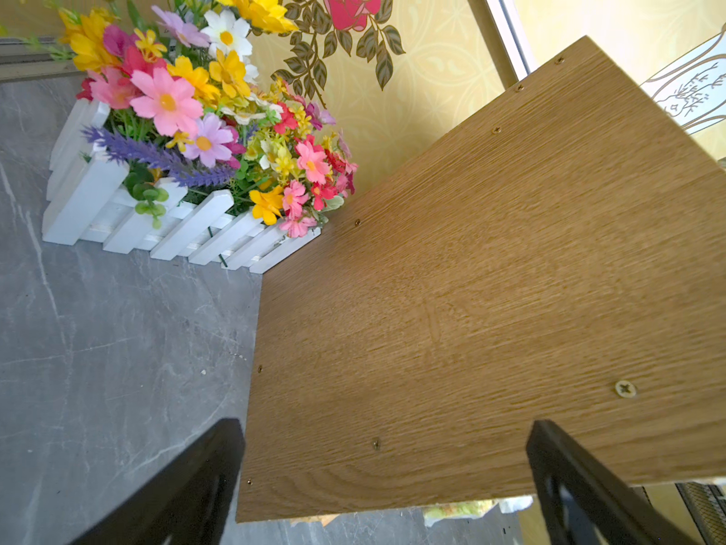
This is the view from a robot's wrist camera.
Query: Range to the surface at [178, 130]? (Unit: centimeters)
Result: 18.0 centimeters from the camera.
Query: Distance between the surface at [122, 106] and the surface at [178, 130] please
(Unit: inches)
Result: Somewhere around 1.2 inches.
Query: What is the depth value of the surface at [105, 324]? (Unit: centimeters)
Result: Looks like 26.4 centimeters.
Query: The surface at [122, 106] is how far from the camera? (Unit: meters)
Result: 0.177 meters from the camera.
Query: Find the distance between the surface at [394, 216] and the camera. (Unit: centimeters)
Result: Roughly 28.4 centimeters from the viewpoint.
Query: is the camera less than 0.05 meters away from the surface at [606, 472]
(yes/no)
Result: no
